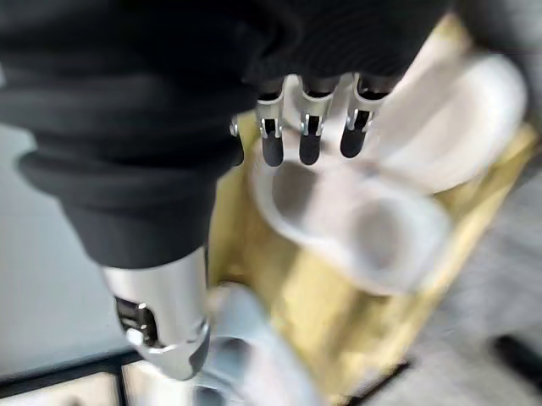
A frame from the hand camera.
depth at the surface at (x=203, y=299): 74 mm
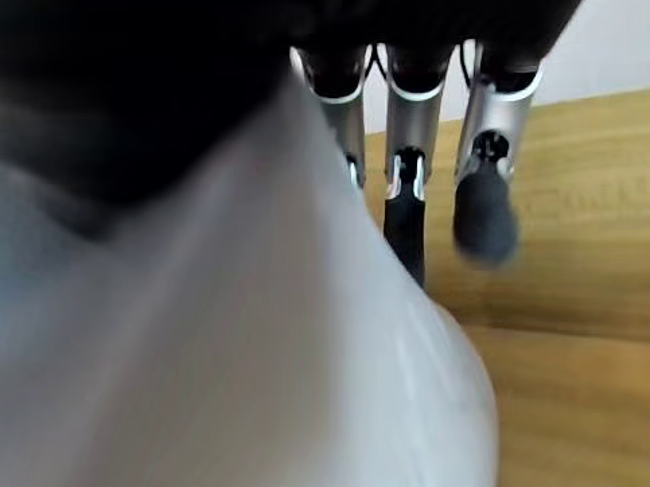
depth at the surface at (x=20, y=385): 48 mm
